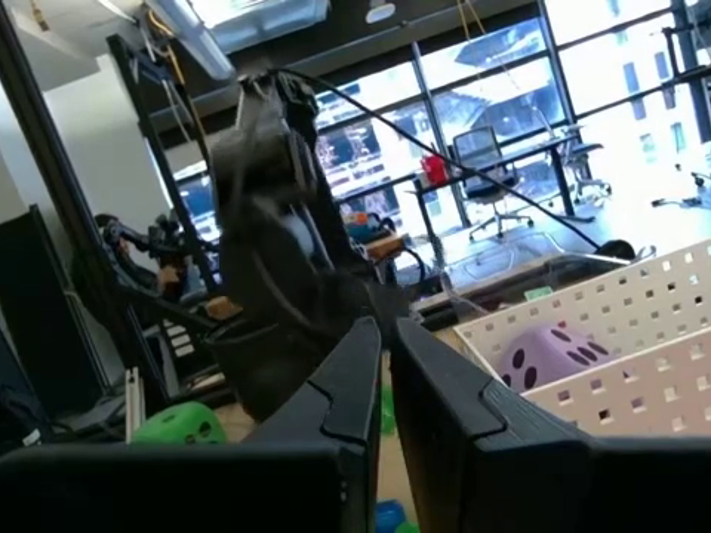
distance camera the spot at column 480, row 299
Answer in feet. Format: JSON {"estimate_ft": 2.6}
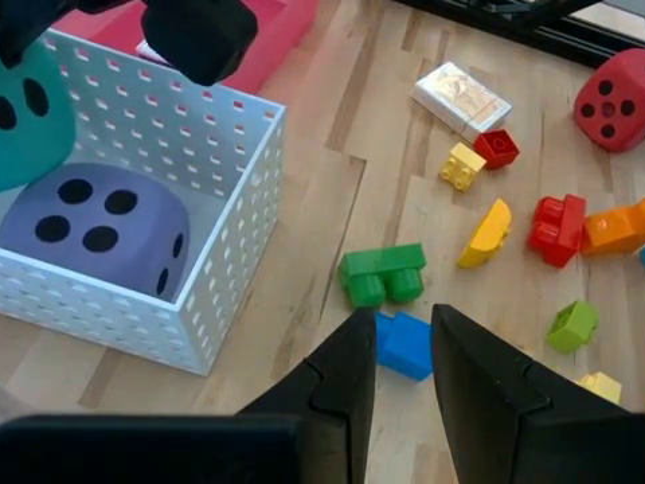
distance camera the spot at column 630, row 266
Answer in feet. Format: JSON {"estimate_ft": 1.3}
